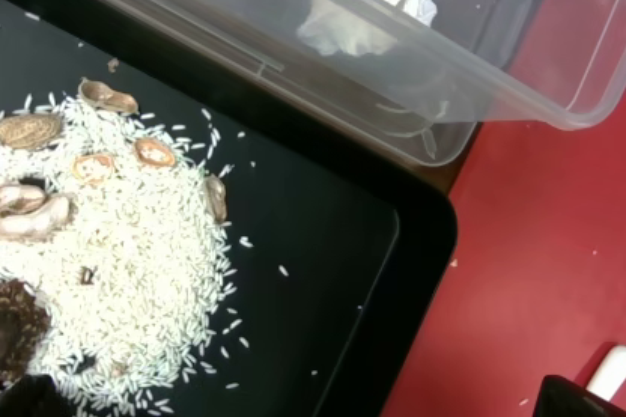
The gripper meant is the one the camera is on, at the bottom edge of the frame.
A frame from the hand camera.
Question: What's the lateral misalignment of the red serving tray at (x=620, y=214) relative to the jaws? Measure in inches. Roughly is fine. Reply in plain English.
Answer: Relative to the jaws, the side-to-side position of the red serving tray at (x=620, y=214) is 8 in right.

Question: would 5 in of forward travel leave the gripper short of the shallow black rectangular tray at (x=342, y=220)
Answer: Yes.

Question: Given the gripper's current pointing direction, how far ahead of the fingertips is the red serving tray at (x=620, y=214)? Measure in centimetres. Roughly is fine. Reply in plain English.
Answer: The remaining forward travel before the fingers are even with the red serving tray at (x=620, y=214) is 22 cm.

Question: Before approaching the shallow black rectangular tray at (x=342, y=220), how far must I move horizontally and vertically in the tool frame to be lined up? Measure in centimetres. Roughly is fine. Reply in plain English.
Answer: In the gripper's own frame, pointing the fingers straight at the shallow black rectangular tray at (x=342, y=220) calls for a shift of 2 cm right and 4 cm down.

